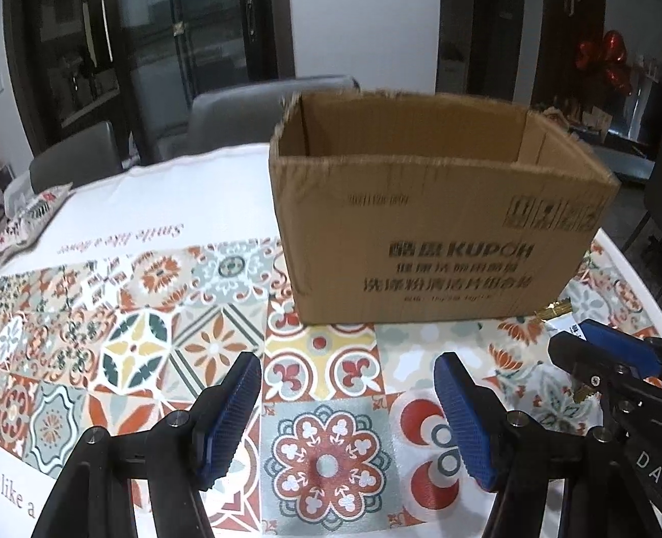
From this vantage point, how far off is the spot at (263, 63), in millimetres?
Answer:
1107 millimetres
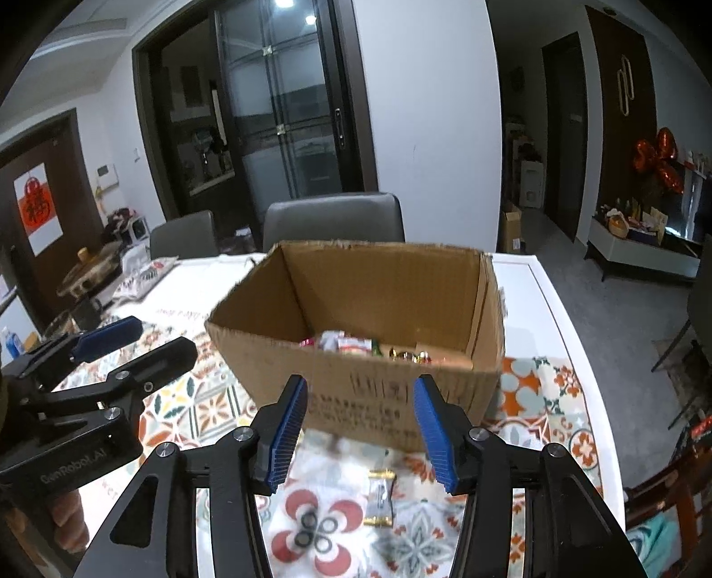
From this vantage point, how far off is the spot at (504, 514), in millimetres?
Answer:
43 millimetres
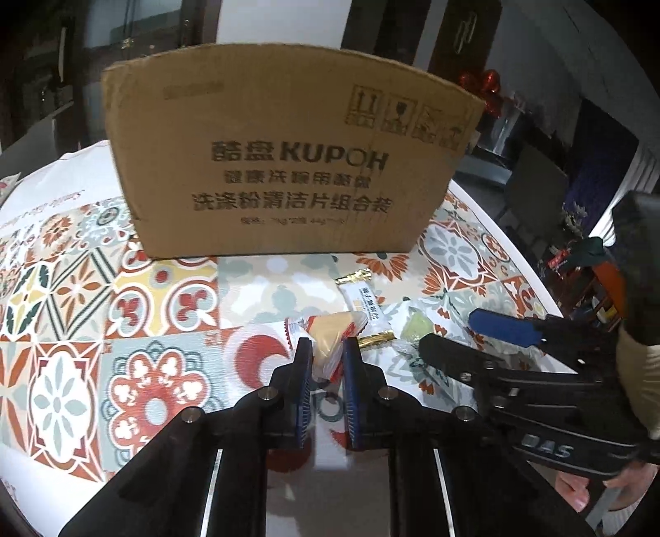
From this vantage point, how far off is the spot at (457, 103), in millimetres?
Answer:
110 millimetres
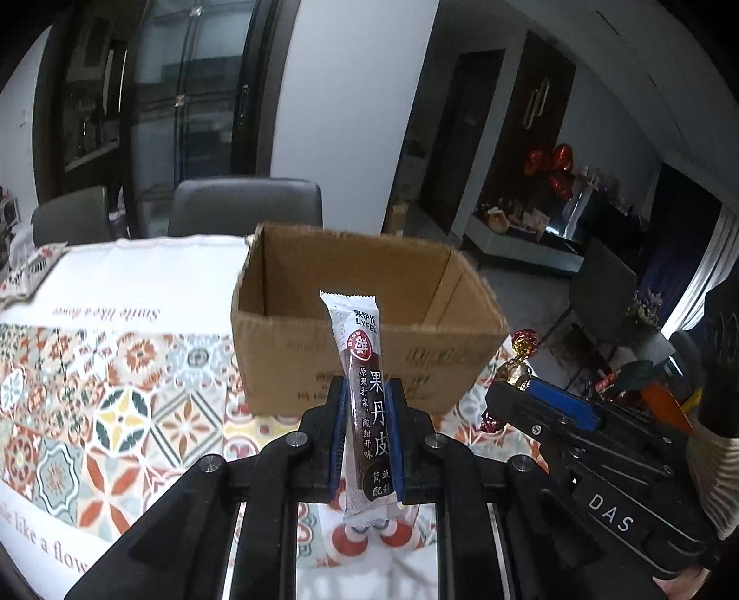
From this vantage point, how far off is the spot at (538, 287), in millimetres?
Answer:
2383 millimetres
